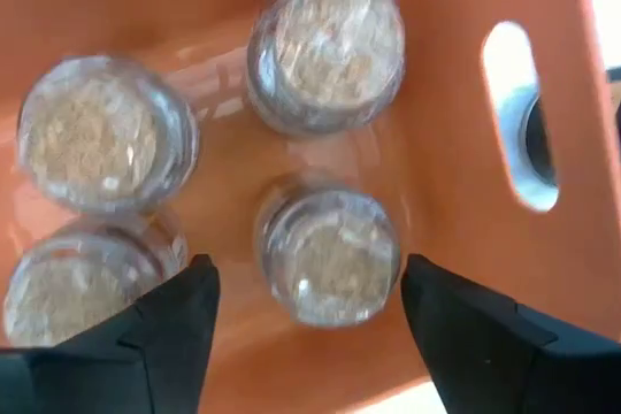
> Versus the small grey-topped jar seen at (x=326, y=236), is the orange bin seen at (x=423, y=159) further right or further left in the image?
right
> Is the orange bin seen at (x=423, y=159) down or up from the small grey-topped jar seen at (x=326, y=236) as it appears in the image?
up
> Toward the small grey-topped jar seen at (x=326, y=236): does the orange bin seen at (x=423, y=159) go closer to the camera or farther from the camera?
closer
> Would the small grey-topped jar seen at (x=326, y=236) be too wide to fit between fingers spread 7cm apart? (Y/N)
N.
